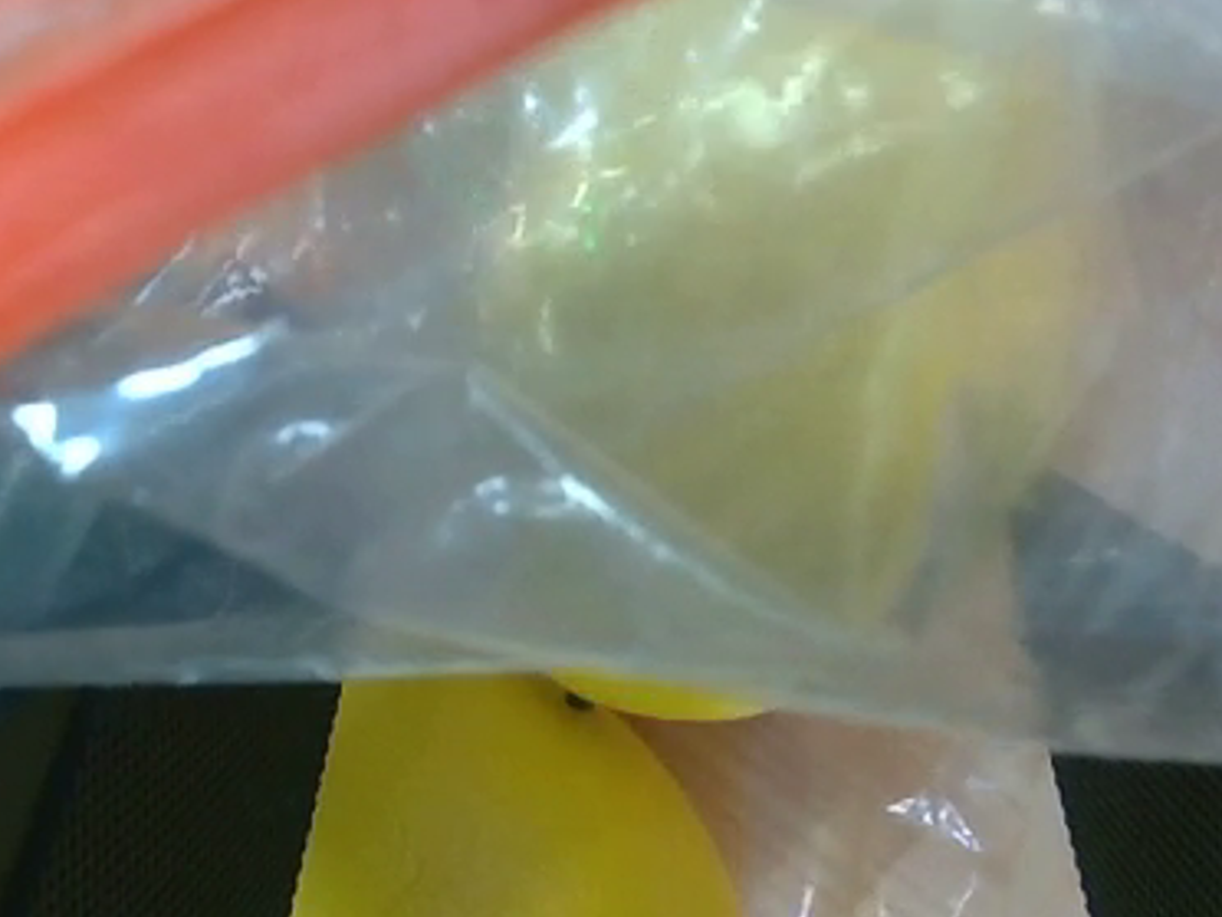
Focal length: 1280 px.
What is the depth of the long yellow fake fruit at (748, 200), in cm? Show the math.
Actual span ~ 7.3 cm
Edges: (515, 190), (1083, 216)
Span in the image = sqrt((1083 - 515)**2 + (216 - 190)**2) = 569 px
Distance = focal length * actual span / span in the image = 1280 * 7.3 / 569 = 16.4 cm
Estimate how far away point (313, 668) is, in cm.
13.1
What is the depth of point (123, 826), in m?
0.09
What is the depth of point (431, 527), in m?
0.16
